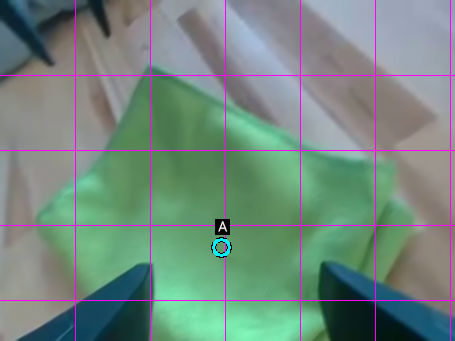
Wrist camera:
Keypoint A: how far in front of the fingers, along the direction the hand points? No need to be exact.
105 millimetres
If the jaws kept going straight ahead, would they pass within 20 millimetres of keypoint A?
no
